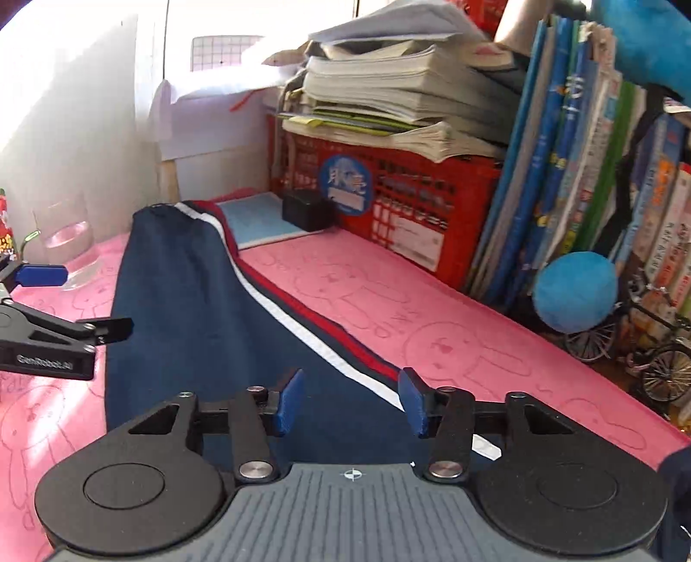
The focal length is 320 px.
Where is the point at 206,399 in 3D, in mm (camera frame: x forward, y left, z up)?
(186, 94, -65)

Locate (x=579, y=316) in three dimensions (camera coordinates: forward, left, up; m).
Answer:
(0.209, -0.177, -0.014)

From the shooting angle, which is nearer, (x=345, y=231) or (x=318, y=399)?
(x=318, y=399)

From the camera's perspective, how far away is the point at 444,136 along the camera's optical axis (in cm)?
18.8

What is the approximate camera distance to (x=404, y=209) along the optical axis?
330 mm

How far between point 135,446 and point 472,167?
28.3 cm

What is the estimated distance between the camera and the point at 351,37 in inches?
10.74

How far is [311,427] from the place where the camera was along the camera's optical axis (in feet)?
0.587

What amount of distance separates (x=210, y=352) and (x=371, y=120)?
235 mm

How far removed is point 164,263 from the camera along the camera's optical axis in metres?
0.284

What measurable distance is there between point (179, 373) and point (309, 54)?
47.3cm

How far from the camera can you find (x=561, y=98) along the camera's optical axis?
183 mm

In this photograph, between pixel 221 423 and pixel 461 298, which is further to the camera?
pixel 461 298

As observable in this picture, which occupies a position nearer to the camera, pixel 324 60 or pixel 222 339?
pixel 222 339

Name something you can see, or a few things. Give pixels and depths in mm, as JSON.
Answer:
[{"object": "blue plush ball", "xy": [574, 292], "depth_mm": 207}]

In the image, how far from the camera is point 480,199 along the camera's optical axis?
0.262 metres

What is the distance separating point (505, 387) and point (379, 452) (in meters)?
0.118

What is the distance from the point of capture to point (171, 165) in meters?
0.391
